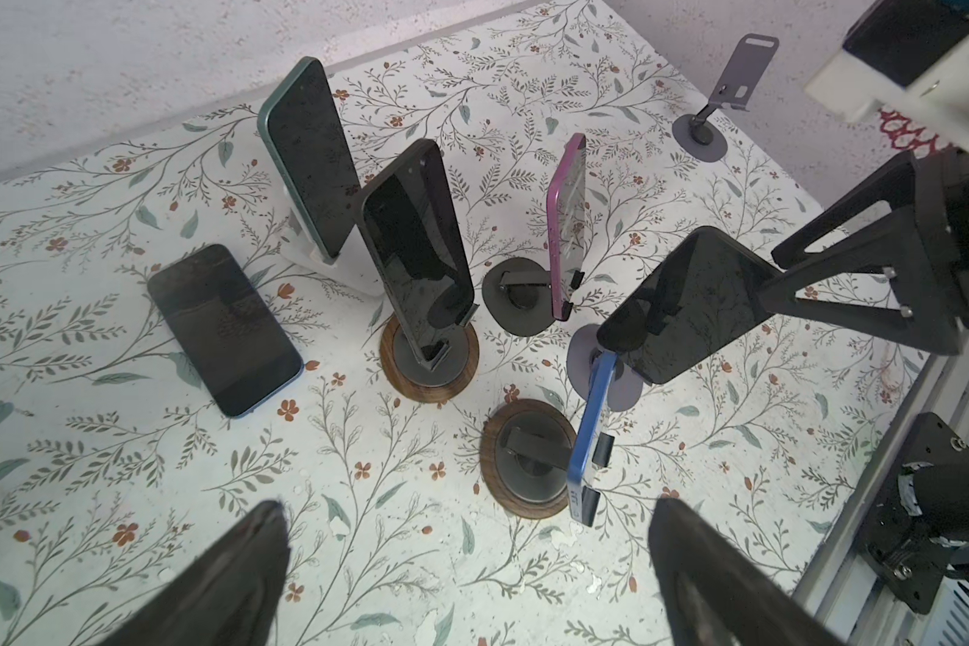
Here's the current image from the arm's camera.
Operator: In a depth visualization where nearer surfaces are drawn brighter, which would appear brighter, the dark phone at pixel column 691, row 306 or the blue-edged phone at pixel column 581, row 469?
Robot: the blue-edged phone
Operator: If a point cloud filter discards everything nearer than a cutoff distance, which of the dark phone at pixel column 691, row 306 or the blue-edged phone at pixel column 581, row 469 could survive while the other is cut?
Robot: the dark phone
